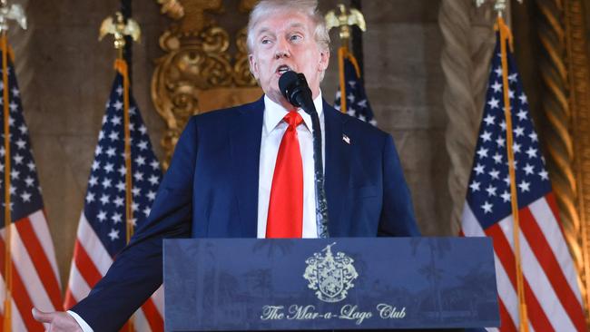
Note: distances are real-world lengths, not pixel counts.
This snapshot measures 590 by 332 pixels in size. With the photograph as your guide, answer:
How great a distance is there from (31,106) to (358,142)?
7.35 meters

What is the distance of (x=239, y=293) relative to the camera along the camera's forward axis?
384cm

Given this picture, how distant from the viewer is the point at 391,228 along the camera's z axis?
230 inches

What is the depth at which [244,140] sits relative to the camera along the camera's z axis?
577 cm

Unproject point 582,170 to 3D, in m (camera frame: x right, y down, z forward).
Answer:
(1.85, 0.03, 13.35)

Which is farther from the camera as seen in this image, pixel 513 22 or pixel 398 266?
pixel 513 22

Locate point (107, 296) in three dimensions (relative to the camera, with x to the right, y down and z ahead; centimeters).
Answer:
(-48, 33, 530)

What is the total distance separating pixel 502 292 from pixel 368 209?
18.7ft

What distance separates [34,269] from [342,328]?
25.1 feet

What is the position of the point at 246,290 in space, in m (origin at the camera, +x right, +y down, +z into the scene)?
(-0.09, 0.23, 3.83)

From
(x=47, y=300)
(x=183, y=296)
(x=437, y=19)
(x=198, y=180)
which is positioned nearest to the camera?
(x=183, y=296)

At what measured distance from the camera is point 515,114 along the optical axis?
39.3ft

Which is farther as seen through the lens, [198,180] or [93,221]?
[93,221]

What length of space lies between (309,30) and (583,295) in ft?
23.9

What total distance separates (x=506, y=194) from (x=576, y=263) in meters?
1.44

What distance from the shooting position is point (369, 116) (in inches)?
485

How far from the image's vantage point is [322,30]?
6141 mm

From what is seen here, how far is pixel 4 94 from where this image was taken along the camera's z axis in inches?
460

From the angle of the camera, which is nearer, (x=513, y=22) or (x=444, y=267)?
(x=444, y=267)

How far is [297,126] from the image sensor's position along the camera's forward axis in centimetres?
576

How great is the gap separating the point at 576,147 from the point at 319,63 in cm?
760

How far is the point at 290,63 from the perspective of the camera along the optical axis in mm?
5734

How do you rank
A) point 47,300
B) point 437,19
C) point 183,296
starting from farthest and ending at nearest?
point 437,19 → point 47,300 → point 183,296
